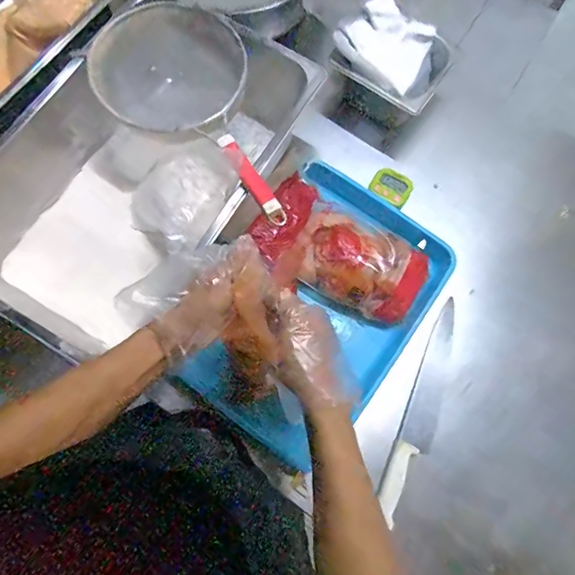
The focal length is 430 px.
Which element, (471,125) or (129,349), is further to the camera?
(471,125)

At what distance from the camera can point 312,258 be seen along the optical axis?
648 mm

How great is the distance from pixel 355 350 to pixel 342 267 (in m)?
0.13

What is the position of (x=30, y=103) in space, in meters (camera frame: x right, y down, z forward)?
(-0.358, -0.256, 0.593)

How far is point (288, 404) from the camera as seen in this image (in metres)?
0.43

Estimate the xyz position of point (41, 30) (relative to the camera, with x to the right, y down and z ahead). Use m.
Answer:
(-0.383, -0.400, 0.664)

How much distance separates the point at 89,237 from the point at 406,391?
0.55m

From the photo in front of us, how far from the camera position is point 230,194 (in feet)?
1.87

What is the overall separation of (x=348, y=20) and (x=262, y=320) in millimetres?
575

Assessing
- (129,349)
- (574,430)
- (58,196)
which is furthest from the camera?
(58,196)

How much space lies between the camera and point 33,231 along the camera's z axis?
26.20 inches

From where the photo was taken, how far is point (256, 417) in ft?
1.39

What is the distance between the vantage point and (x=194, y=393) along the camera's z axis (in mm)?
417

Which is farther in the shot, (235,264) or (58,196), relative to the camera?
(58,196)

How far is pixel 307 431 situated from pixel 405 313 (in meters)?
0.29

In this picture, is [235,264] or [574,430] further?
[574,430]

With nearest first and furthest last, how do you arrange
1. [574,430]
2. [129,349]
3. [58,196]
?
1. [129,349]
2. [574,430]
3. [58,196]

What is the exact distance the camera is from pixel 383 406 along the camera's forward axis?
0.66 metres

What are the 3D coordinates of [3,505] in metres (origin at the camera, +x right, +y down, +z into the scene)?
(-0.222, 0.171, 0.333)

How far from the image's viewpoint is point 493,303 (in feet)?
2.38

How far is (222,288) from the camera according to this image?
1.357 ft

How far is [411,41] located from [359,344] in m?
0.50

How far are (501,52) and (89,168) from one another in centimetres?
68.4
